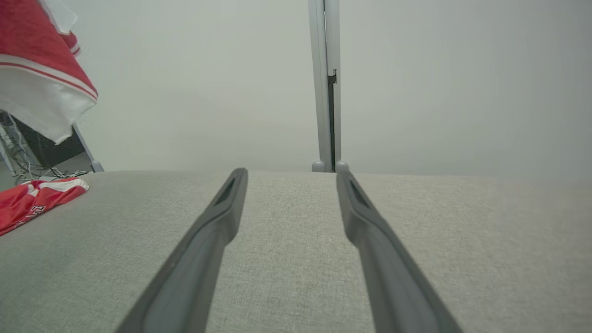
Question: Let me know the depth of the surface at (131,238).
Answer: That's 28.1 cm.

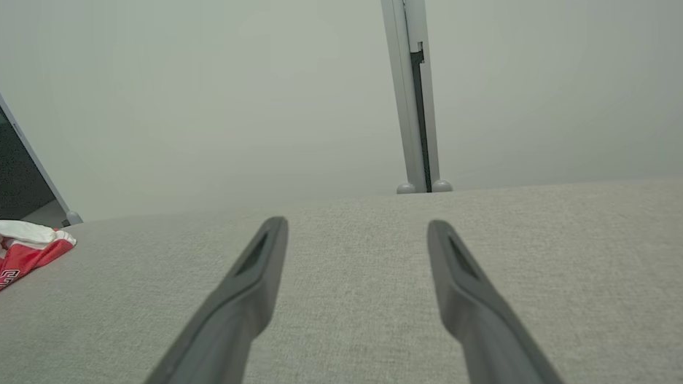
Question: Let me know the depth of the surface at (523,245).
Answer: That's 28.2 cm.

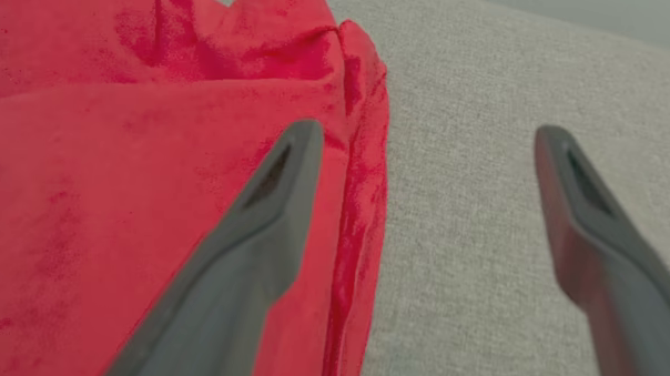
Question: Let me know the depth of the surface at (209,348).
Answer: That's 7.0 cm.

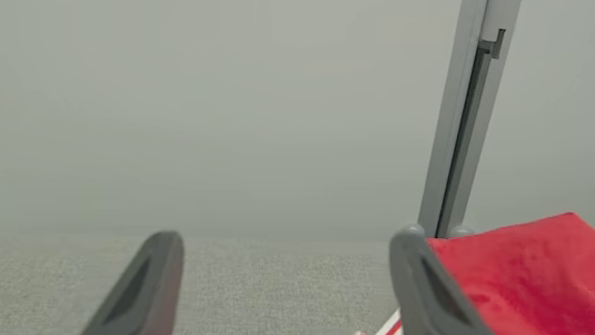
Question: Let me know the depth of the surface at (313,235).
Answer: That's 73.5 cm.

